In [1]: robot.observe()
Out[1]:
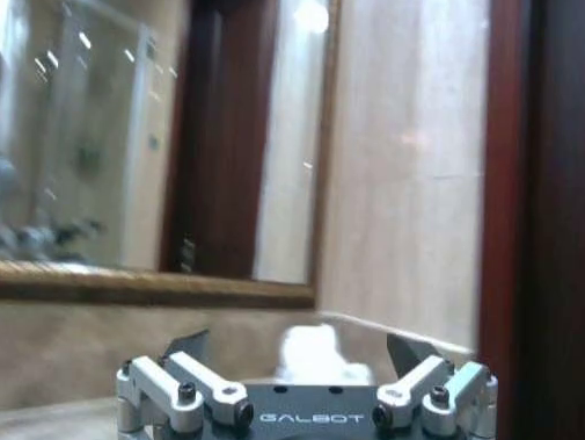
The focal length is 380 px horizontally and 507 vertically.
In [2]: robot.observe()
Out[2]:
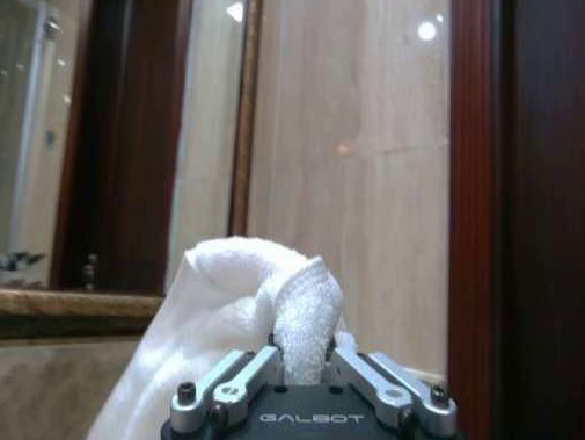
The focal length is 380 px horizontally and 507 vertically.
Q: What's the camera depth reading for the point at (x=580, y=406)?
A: 0.557 m or so.
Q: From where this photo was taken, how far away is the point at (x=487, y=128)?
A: The point at (x=487, y=128) sits about 0.578 m away.
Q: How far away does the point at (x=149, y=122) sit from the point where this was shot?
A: 1.215 m from the camera.
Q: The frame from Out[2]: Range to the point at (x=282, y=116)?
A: Looks like 0.843 m.
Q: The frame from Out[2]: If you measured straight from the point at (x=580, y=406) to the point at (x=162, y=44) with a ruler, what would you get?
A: Close to 1.263 m.
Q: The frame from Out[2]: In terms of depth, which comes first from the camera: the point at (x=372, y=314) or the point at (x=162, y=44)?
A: the point at (x=372, y=314)
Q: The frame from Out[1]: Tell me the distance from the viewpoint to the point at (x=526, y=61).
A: I'd say 0.761 m.
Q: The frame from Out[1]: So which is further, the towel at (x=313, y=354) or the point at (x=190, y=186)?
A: The point at (x=190, y=186) is more distant.
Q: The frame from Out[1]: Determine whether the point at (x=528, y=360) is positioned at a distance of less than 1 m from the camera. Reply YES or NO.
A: YES
